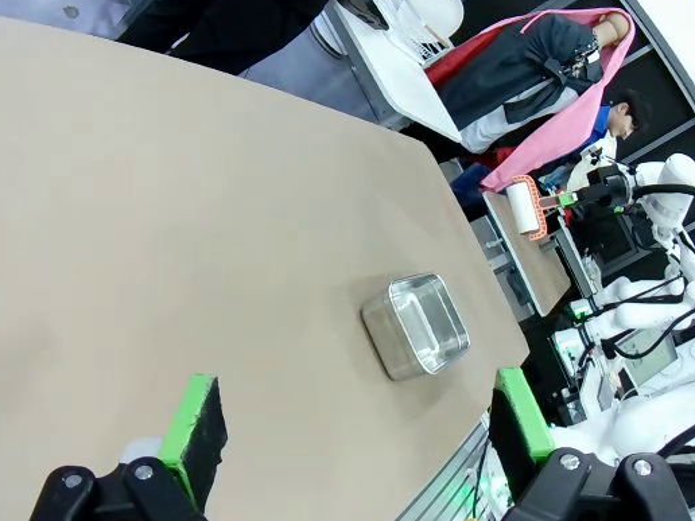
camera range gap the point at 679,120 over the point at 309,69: 30.1 inches.
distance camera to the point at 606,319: 74.5 inches.
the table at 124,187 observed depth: 16.0 inches.
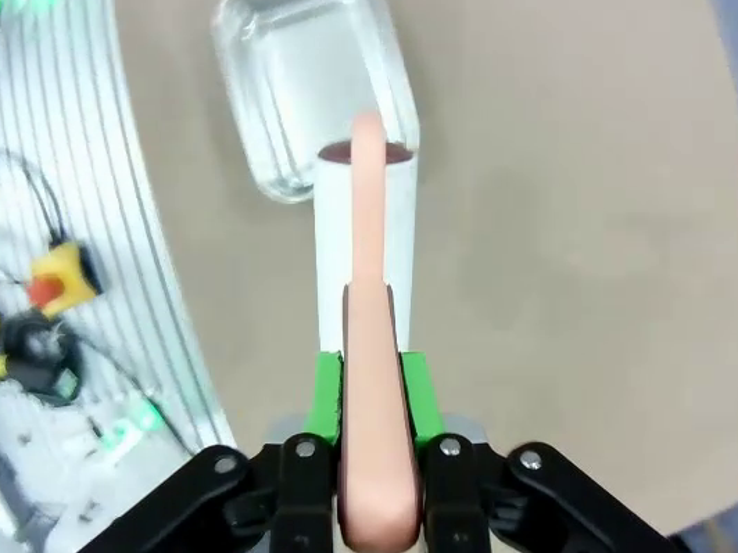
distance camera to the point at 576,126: 16.2 inches.
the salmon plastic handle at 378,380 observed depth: 5.1 inches.
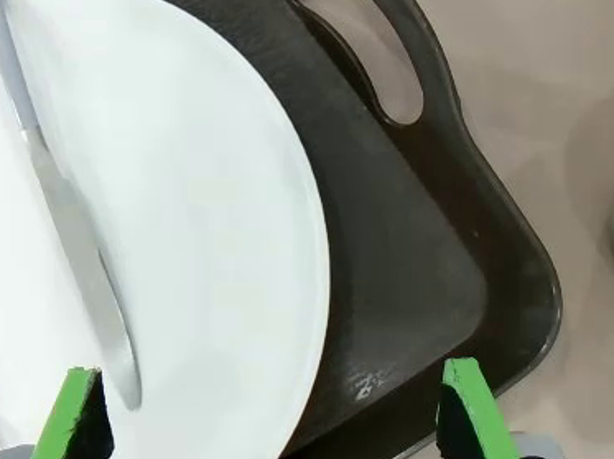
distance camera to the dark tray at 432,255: 9.5 inches.
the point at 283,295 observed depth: 8.7 inches.
